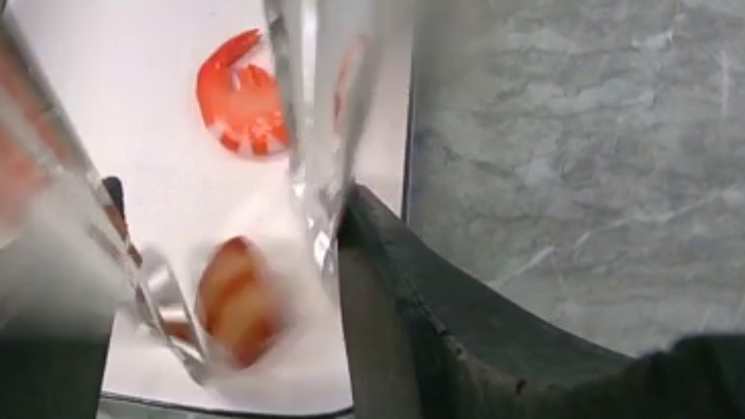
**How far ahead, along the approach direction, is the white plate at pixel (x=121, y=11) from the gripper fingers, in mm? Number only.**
153

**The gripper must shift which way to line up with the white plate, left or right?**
left

